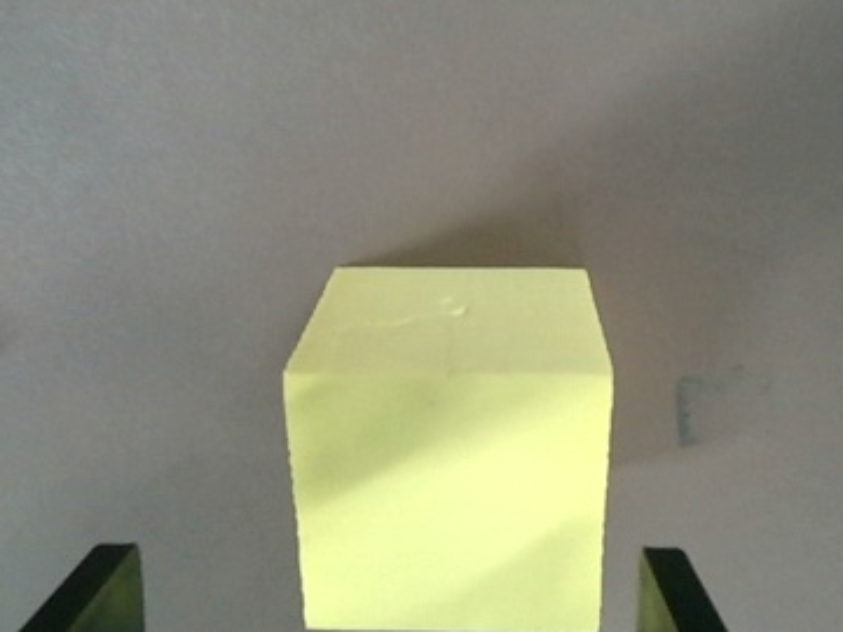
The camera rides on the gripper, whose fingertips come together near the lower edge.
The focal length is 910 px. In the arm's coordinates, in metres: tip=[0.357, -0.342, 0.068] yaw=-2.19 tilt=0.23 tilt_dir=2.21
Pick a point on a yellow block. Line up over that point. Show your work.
Yellow block: pixel (448, 452)
Going straight down, the gripper lands at: (400, 541)
Offset right in the picture ≈ 0.010 m
Offset up in the picture ≈ 0.021 m
Picture right, in the arm's axes = (cos(yaw), sin(yaw)) = (cos(-2.19), sin(-2.19)) = (-0.580, -0.814)
Picture up, in the arm's axes = (-sin(yaw), cos(yaw)) = (0.814, -0.580)
Move = offset right × picture right + offset up × picture up = 0.010 × (-0.580, -0.814) + 0.021 × (0.814, -0.580) = (0.011, -0.020) m
New position = tip + move = (0.357, -0.342) + (0.011, -0.020) = (0.368, -0.362) m
Distance to move = √(0.011² + (-0.020)²) = 0.023 m
Lined up before the move (within 0.02 m)? 0.023 ≥ 0.02, so no
